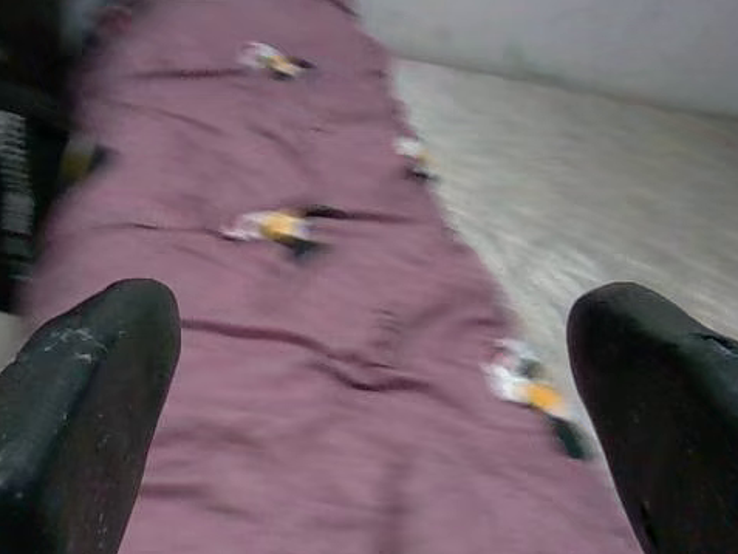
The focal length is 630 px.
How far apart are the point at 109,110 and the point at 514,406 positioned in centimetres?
67.1

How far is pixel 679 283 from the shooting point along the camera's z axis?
2.980ft

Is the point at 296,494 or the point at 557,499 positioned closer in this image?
the point at 296,494

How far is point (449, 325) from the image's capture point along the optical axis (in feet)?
2.154

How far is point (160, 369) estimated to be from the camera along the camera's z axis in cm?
9.3

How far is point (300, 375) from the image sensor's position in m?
0.550

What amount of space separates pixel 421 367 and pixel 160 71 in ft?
2.139

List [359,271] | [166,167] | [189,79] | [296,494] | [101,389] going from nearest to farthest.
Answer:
[101,389] < [296,494] < [359,271] < [166,167] < [189,79]

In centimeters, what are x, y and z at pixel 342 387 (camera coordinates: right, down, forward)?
(-2.4, 9.8, 55.6)

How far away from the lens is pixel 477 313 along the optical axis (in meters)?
0.683

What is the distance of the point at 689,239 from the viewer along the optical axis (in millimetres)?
1038

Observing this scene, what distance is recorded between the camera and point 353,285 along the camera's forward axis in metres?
0.665

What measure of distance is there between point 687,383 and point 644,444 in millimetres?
13

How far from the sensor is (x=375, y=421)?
53.5cm

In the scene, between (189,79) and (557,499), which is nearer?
(557,499)

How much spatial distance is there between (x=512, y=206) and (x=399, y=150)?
0.633ft

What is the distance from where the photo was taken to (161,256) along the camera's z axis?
2.124 feet

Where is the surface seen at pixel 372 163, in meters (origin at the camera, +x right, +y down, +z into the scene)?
(0.003, -0.161, 0.894)

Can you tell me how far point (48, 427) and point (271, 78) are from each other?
105.0cm

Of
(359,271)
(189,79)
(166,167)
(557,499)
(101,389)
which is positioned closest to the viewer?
(101,389)

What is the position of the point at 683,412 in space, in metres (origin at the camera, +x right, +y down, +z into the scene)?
(0.036, 0.016, 0.074)

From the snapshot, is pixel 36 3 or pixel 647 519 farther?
pixel 36 3
